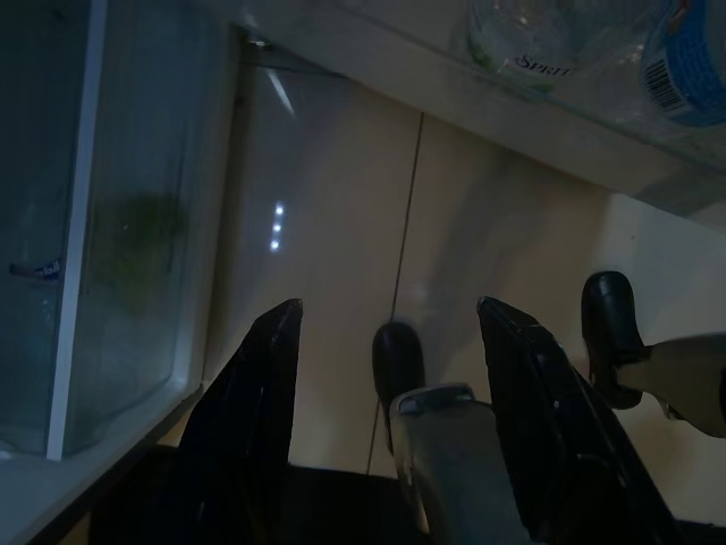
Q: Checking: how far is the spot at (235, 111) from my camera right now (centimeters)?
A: The depth is 60.4 centimeters.
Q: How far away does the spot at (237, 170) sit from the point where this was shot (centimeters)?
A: It's about 61.6 centimeters away.
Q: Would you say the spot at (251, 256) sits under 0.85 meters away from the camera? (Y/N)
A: Y
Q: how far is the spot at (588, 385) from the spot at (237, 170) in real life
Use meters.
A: 0.600 meters or so.
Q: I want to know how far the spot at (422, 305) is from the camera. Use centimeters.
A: The camera is 65.8 centimeters from the spot at (422, 305).
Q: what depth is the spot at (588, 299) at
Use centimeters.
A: Maybe 64.8 centimeters.
